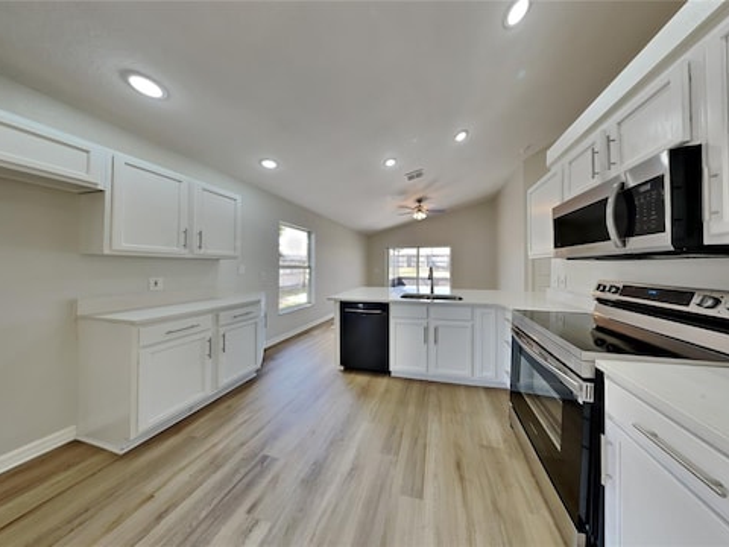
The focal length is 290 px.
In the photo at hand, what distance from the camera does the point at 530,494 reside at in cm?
142

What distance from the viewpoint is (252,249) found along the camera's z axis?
4.11 m

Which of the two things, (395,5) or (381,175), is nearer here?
(395,5)

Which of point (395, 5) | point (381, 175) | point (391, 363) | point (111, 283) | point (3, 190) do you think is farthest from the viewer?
point (381, 175)

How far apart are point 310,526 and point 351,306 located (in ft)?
6.59

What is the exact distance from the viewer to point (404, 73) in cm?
191

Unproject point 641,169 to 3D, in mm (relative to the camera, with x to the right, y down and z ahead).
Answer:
(1104, -412, 979)

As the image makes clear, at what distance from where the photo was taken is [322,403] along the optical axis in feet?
8.51

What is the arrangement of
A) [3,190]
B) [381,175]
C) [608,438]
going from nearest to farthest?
[608,438]
[3,190]
[381,175]

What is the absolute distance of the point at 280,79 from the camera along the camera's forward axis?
1.94 meters

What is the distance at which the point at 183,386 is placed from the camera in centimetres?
241

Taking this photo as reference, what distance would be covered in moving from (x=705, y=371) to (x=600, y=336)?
0.47 meters

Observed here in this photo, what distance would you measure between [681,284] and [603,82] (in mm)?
2117

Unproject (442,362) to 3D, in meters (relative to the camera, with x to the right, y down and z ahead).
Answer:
(0.83, 0.88, 2.78)

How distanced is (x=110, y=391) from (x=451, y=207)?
20.7 feet

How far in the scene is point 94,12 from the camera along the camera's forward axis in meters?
1.53

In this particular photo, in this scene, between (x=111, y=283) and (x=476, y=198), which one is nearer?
(x=111, y=283)

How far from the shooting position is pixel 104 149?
215cm

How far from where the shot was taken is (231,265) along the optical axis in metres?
3.70

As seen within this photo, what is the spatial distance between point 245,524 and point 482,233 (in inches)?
273

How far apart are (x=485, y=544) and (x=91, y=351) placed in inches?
105

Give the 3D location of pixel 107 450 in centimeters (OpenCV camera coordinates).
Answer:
(-162, 115, 217)

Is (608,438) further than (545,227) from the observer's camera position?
No
